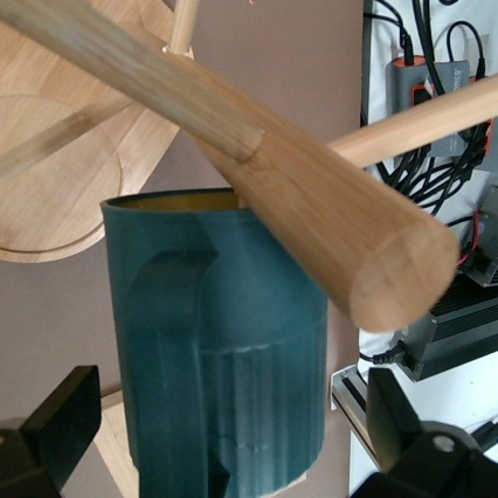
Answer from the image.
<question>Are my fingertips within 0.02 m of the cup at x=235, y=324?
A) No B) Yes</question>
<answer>A)</answer>
